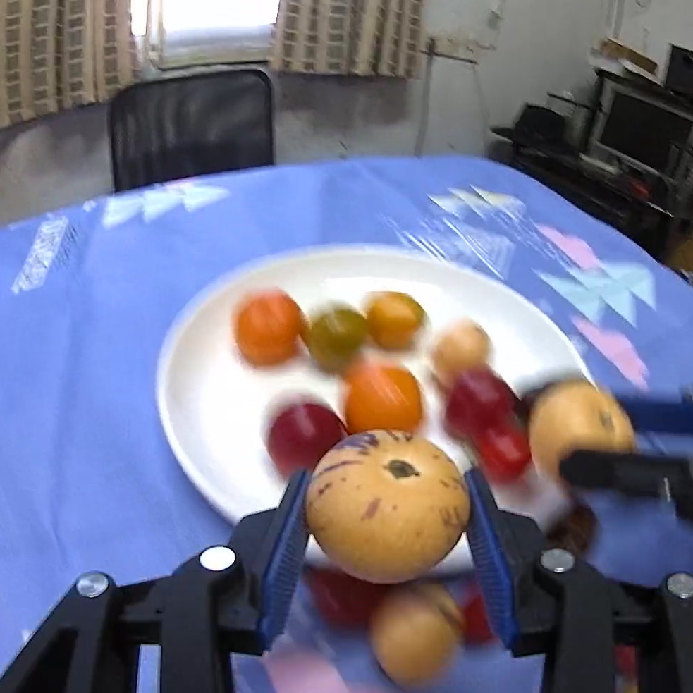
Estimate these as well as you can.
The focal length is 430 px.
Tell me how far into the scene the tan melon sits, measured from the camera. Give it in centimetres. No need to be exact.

~9 centimeters

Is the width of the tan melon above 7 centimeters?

No

